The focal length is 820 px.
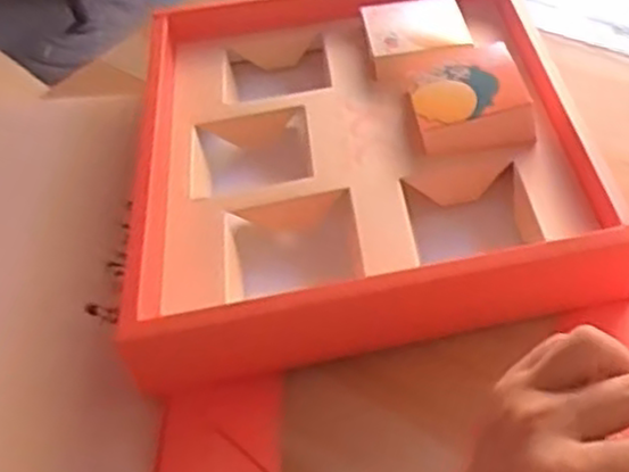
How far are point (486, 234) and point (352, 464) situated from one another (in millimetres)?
191

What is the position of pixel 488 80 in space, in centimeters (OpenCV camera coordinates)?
(13.4, -12.0, 61.4)

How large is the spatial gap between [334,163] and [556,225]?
6.91 inches

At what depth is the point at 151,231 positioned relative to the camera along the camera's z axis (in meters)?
0.587

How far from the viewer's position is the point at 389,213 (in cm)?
58.9

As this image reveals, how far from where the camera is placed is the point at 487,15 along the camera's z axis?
0.708m

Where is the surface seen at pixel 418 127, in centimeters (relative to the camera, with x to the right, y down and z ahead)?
(7.8, -8.1, 60.5)

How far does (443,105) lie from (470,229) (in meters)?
0.096

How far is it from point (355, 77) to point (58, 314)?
1.050 ft

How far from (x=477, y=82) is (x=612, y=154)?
0.122 meters

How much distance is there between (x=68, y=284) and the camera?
2.542ft

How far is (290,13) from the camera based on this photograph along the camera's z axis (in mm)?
734

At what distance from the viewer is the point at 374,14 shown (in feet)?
2.403

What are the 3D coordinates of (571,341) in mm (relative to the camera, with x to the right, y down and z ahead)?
(117, 49, 366)

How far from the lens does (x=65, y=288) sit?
77.2 cm

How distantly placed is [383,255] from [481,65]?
18.2 cm

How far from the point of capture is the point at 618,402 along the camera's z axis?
346mm

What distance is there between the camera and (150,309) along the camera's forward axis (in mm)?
550
